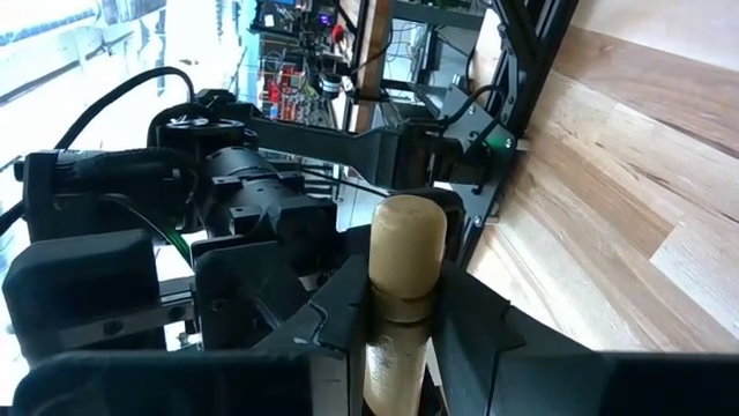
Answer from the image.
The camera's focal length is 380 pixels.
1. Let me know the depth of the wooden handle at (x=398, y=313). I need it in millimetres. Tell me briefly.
Roughly 88 millimetres.
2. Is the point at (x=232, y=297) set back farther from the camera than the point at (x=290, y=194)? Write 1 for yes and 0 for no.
0
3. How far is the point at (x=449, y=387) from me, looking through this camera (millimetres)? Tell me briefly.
Depth: 83 millimetres.
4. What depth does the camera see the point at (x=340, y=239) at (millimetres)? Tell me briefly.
About 178 millimetres.
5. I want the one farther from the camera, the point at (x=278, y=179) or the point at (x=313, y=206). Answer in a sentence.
The point at (x=278, y=179) is the farther one.
